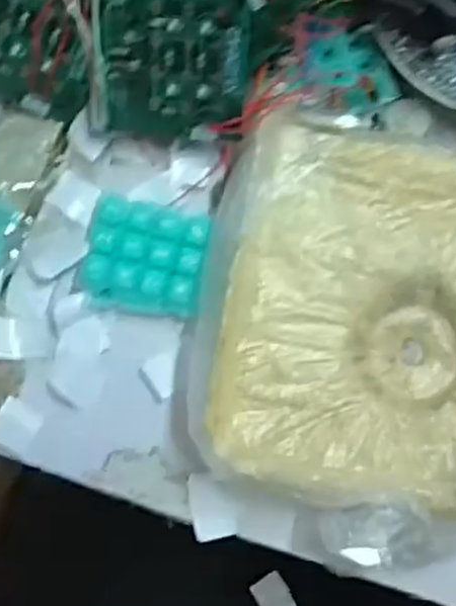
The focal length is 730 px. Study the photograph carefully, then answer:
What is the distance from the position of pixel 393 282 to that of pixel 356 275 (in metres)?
0.020

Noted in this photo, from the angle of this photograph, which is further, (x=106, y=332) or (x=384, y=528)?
(x=106, y=332)

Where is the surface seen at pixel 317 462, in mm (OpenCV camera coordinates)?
(41, 73, 330)

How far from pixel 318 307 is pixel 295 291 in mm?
14

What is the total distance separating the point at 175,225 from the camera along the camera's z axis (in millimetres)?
354

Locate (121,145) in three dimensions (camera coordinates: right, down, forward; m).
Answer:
(-0.055, -0.081, 0.377)

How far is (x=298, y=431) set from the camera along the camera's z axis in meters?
0.336

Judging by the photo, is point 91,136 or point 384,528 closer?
point 384,528

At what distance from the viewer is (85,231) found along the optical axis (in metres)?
0.369

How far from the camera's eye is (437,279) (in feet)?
1.169

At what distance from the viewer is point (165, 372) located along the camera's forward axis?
36.0 centimetres

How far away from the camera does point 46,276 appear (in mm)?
362

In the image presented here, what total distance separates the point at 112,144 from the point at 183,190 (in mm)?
45

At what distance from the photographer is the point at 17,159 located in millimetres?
363

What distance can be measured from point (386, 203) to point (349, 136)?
40mm

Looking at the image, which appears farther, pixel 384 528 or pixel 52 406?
pixel 52 406

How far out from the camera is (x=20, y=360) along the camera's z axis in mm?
351

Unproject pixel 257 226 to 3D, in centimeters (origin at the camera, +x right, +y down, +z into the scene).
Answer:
(1.4, -3.6, 34.7)

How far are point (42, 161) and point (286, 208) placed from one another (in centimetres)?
12.3

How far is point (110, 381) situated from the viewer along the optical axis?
35.8 cm

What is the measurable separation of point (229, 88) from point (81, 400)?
166 millimetres
